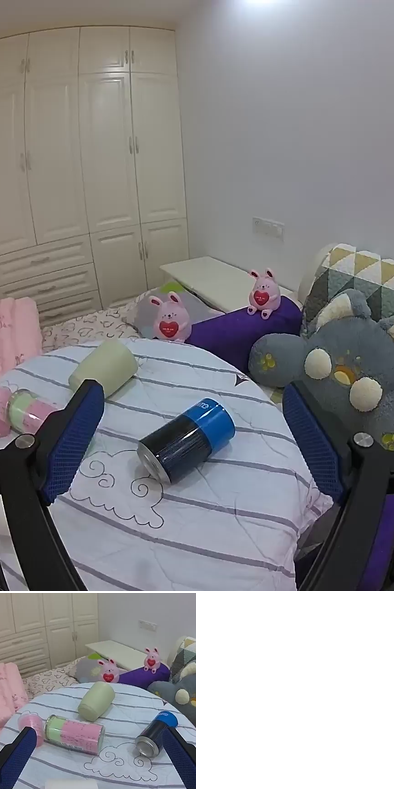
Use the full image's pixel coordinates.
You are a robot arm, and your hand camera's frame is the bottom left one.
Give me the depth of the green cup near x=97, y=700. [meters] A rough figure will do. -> 0.41 m.
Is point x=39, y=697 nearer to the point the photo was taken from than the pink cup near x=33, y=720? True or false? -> False.
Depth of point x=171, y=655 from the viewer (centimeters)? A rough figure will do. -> 101 cm.
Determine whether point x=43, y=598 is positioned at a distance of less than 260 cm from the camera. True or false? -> True.
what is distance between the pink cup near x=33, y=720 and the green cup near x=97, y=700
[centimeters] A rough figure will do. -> 18 cm.
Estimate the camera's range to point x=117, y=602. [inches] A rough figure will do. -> 63 in.
